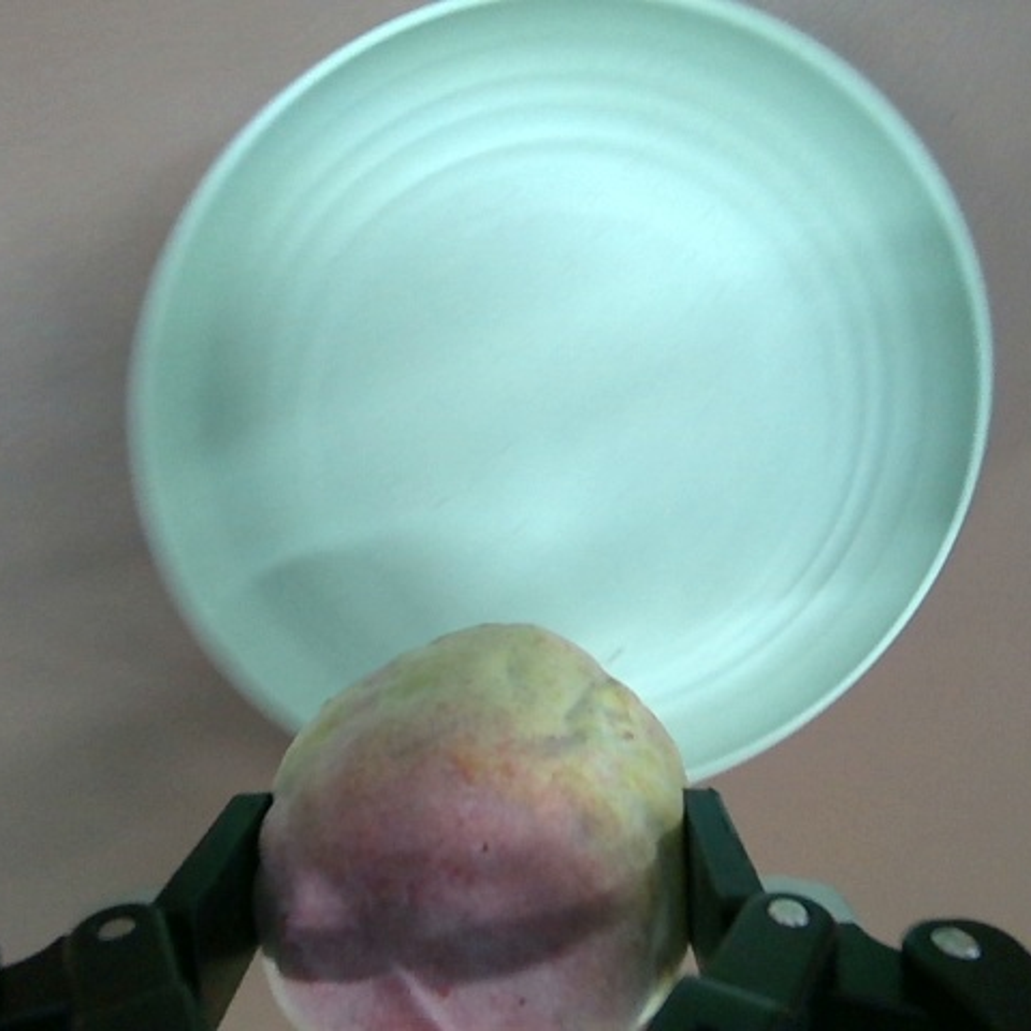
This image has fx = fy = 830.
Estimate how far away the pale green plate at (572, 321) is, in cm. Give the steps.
True size ≈ 22.1 cm
Opposite edges: (142, 319), (986, 422)
Apparent size = √((986 − 142)² + (422 − 319)²) = 850 px
Distance from the camera = focal length × true size / apparent size = 830 × 22.1 / 850 = 21.6 cm
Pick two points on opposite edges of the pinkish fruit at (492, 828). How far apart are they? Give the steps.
True size ≈ 6.8 cm
Opposite edges: (263, 828), (679, 828)
Apparent size = 679 − 263 = 416 px
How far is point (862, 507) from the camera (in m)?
0.24
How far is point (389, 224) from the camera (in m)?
0.21
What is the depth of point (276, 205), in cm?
20.2
